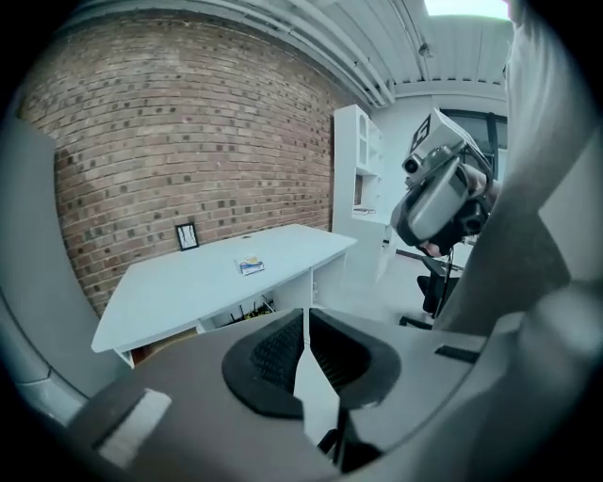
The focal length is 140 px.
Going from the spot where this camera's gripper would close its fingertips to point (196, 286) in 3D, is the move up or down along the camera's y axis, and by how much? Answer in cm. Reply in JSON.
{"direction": "down", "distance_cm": 11.2}

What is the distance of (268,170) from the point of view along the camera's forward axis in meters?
1.006

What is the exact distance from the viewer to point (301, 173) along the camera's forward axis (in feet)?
4.055

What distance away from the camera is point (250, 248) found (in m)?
0.758

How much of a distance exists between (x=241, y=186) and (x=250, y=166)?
0.161 meters

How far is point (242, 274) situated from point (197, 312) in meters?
0.213

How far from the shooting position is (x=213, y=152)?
71.0 cm

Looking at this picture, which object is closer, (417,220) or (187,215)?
(417,220)

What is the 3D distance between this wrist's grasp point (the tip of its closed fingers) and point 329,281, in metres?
1.004

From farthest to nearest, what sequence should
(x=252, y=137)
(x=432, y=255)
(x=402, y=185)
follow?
(x=402, y=185), (x=252, y=137), (x=432, y=255)

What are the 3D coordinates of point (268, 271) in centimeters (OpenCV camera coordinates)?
(-13.6, 12.2, 53.4)

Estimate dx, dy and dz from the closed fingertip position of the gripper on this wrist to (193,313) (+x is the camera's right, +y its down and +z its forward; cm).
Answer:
(-31.5, 15.2, 20.5)

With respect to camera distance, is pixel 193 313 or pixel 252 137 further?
pixel 252 137

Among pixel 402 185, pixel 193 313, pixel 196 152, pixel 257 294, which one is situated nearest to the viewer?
pixel 193 313

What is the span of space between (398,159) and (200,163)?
2.471m

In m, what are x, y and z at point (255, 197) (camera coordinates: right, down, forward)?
(-0.349, -0.315, 0.993)

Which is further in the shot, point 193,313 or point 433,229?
point 193,313

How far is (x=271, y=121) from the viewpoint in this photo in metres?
0.895

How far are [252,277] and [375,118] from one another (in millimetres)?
2906

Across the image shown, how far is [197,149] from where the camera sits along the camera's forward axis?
2.092ft

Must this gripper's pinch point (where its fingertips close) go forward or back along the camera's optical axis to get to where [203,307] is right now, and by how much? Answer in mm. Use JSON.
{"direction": "forward", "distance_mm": 228}

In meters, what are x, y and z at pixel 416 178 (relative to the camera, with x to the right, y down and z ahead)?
(0.150, -0.082, 0.150)

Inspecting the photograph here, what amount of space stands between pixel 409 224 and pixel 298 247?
0.680 meters

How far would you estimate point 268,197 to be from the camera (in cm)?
107.0

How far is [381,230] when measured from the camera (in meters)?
1.233

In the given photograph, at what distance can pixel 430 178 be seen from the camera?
0.406 ft

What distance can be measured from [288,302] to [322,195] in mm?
1124
